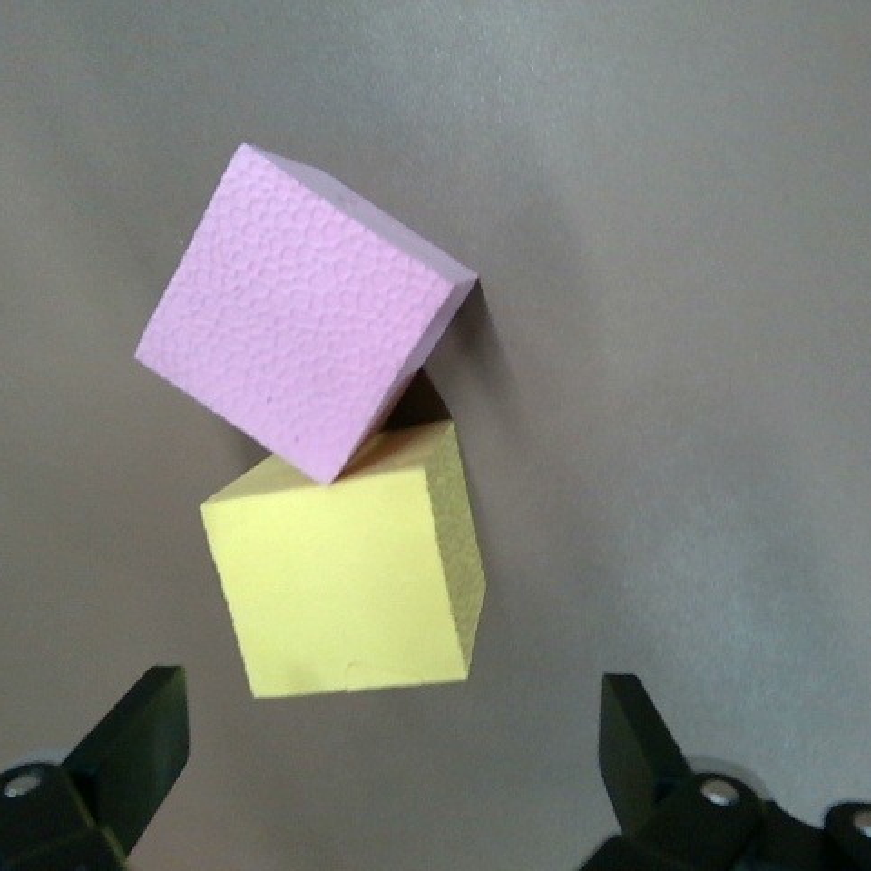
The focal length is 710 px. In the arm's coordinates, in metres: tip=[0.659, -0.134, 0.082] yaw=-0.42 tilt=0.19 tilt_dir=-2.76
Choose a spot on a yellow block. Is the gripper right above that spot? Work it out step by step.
Yellow block: pixel (354, 585)
Going straight down, the gripper lands at: (412, 655)
Gap right in the picture ≈ -0.015 m
Gap up in the picture ≈ 0.019 m
Picture right, in the arm's axes = (cos(yaw), sin(yaw)) = (cos(-0.42), sin(-0.42)) = (0.913, -0.408)
Picture up, in the arm's axes = (-sin(yaw), cos(yaw)) = (0.408, 0.913)
Move = gap right × picture right + gap up × picture up = -0.015 × (0.913, -0.408) + 0.019 × (0.408, 0.913) = (-0.006, 0.023) m
Goal = tip + move = (0.659, -0.134) + (-0.006, 0.023) = (0.653, -0.111) m
Length of the move = √((-0.006)² + 0.023²) = 0.024 m
Lined up (within 0.02 m)? 0.024 ≥ 0.02, so no
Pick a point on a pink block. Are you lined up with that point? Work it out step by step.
Pink block: pixel (307, 303)
Going straight down, the gripper lands at: (412, 655)
Gap right in the picture ≈ -0.021 m
Gap up in the picture ≈ 0.092 m
Picture right, in the arm's axes = (cos(yaw), sin(yaw)) = (cos(-0.42), sin(-0.42)) = (0.913, -0.408)
Picture up, in the arm's axes = (-sin(yaw), cos(yaw)) = (0.408, 0.913)
Move = gap right × picture right + gap up × picture up = -0.021 × (0.913, -0.408) + 0.092 × (0.408, 0.913) = (0.018, 0.093) m
Goal = tip + move = (0.659, -0.134) + (0.018, 0.093) = (0.677, -0.041) m
Length of the move = √(0.018² + 0.093²) = 0.095 m
Lined up (within 0.02 m)? 0.095 ≥ 0.02, so no
